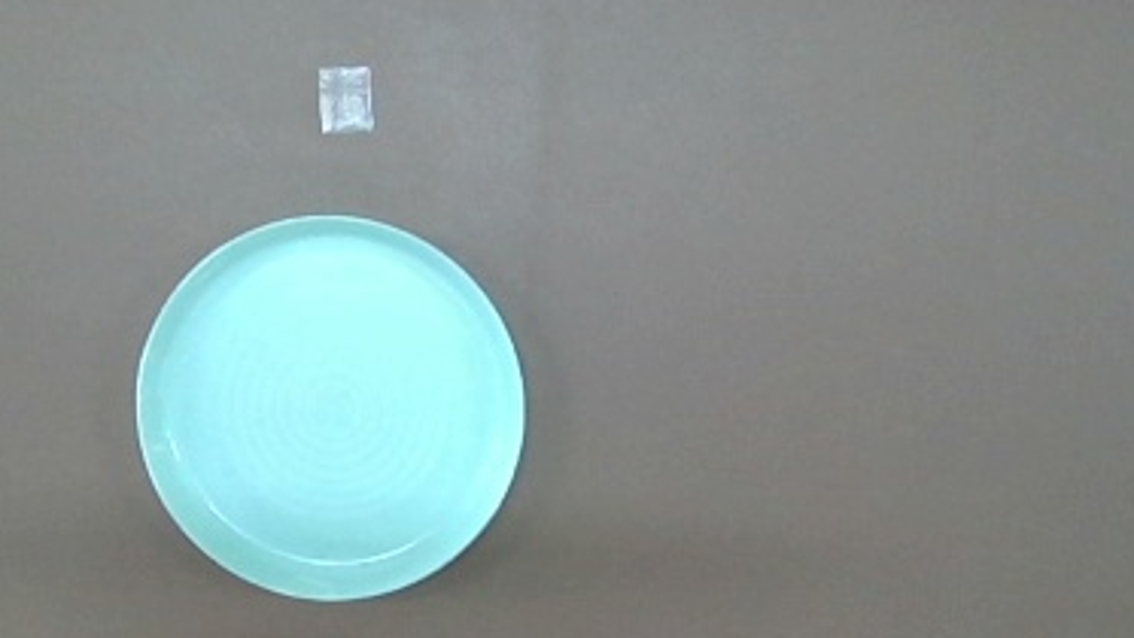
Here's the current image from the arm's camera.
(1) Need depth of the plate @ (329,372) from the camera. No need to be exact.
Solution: That's 57 centimeters.
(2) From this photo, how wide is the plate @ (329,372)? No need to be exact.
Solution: About 18 centimeters, judging by the image.
